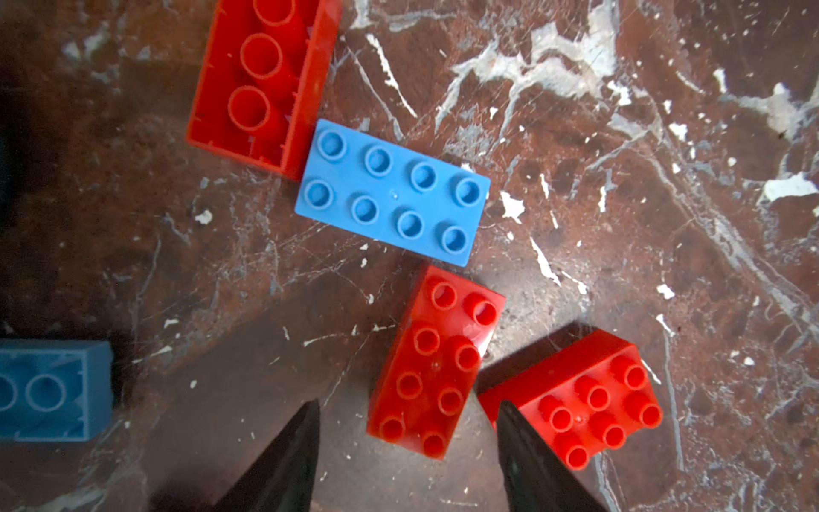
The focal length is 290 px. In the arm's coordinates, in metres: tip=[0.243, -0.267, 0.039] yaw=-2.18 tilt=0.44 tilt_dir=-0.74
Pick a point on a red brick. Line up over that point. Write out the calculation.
Red brick: pixel (436, 361)
Going straight down, the gripper lands at: (403, 402)
Offset right in the picture: about 0.012 m
Offset up in the picture: about 0.014 m
Picture right, in the arm's axes = (cos(yaw), sin(yaw)) = (cos(-2.18), sin(-2.18)) = (-0.572, -0.820)
Picture up, in the arm's axes = (-sin(yaw), cos(yaw)) = (0.820, -0.572)
Move = offset right * picture right + offset up * picture up = 0.012 * (-0.572, -0.820) + 0.014 * (0.820, -0.572) = (0.005, -0.018) m
Target = tip + move = (0.243, -0.267) + (0.005, -0.018) = (0.248, -0.285) m
Length of the move = sqrt(0.005^2 + (-0.018)^2) = 0.019 m
Lined up before moving (within 0.02 m)? 0.019 < 0.02, so yes
